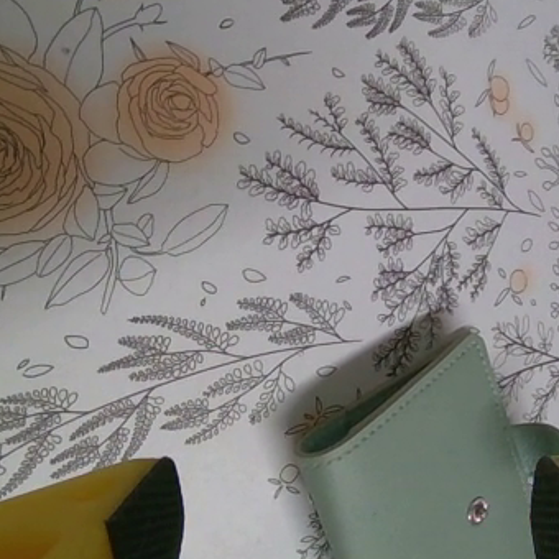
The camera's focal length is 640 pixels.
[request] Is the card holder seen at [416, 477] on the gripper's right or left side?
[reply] Confirmed: right.
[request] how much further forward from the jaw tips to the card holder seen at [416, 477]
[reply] Around 7.1 centimeters forward.
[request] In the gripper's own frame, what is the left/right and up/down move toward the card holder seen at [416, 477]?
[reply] It's 1.9 centimeters right and 7.0 centimeters down in the gripper's frame.
